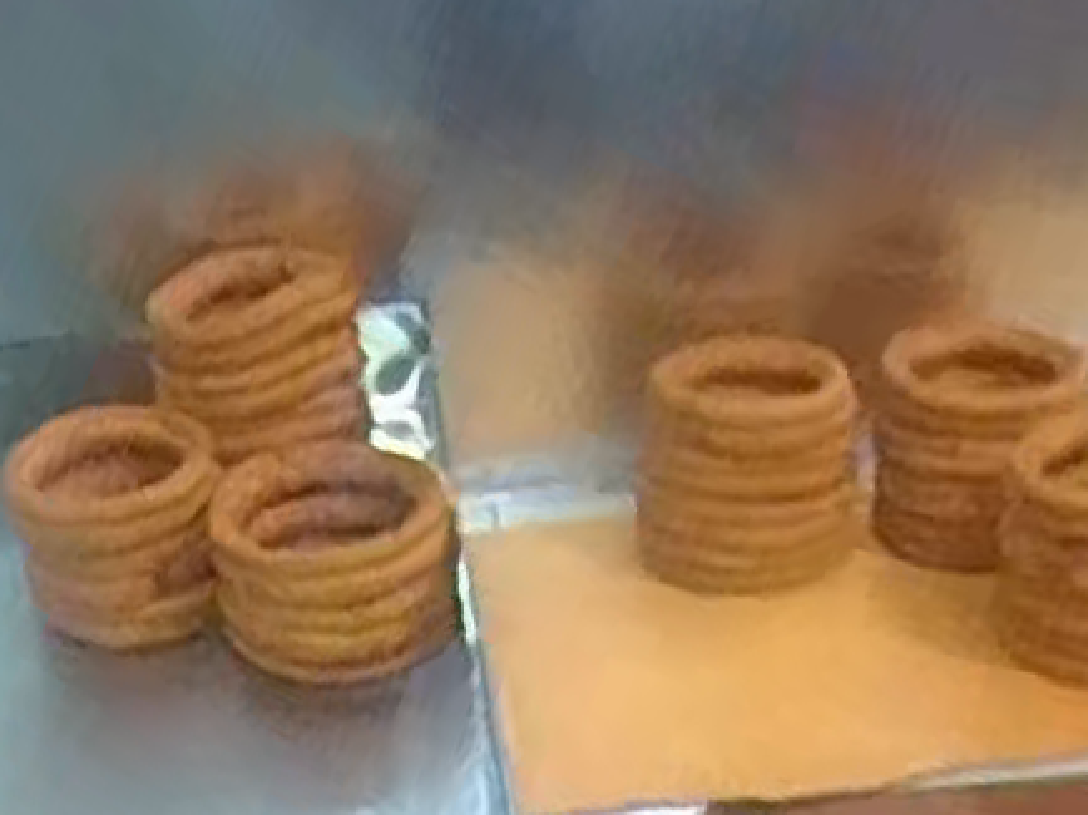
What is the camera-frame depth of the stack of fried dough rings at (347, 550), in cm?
140.0
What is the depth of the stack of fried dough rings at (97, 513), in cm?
144.6
